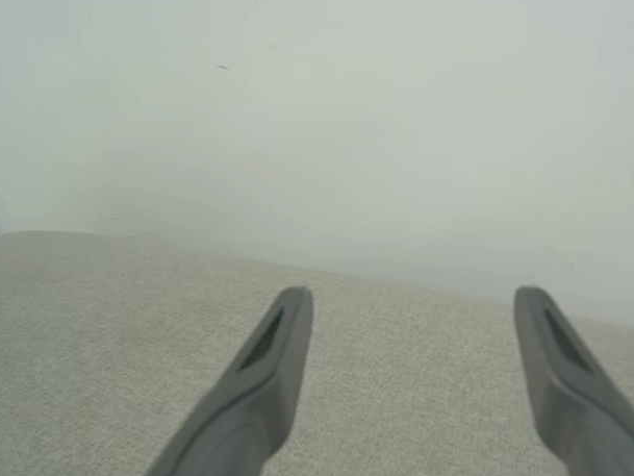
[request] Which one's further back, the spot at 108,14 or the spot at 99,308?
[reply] spot at 108,14
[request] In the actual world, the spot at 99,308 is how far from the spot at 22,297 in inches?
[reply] 3.4
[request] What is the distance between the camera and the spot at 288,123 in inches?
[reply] 24.2
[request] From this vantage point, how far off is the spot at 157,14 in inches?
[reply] 25.5
